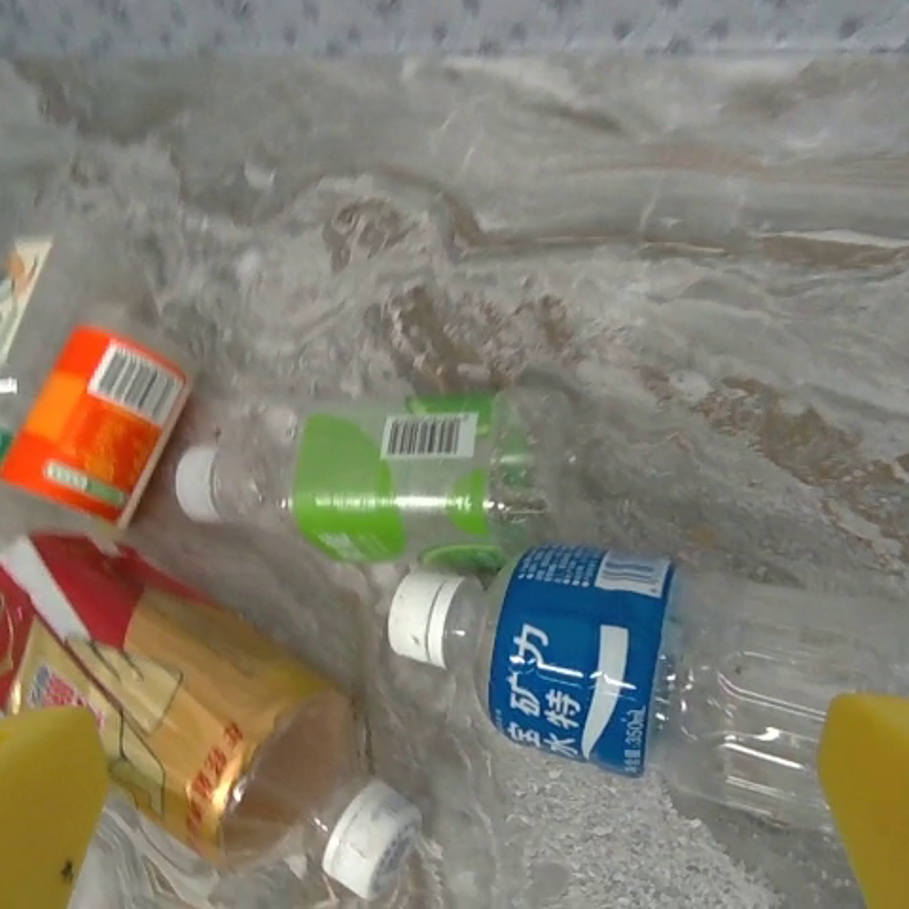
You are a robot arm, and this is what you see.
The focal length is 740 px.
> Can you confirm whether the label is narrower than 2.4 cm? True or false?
False
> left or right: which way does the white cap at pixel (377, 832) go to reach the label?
Right
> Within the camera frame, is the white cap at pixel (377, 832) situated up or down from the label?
Down
